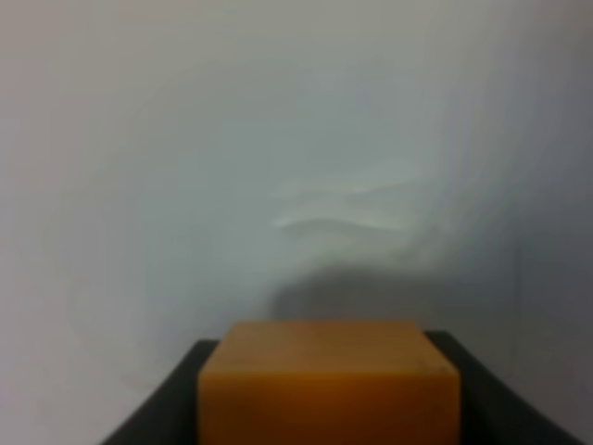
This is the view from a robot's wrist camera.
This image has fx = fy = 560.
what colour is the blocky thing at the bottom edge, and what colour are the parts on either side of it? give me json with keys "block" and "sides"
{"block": "orange", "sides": "black"}
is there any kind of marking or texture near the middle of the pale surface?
yes, there are a couple of faint, lighter wavy streaks that look like creases or reflections.
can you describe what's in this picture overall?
it's a blurry close-up of a pale grey surface that gets darker toward the right. an orange blocky piece with black parts on either side sticks up from the bottom edge, and it may be part of the gripper or something it's holding. nothing else can be clearly made out.
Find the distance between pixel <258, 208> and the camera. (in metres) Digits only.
0.151
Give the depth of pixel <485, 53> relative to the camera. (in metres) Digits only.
0.132
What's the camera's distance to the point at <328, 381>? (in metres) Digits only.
0.094
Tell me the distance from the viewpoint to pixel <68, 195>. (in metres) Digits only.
0.166
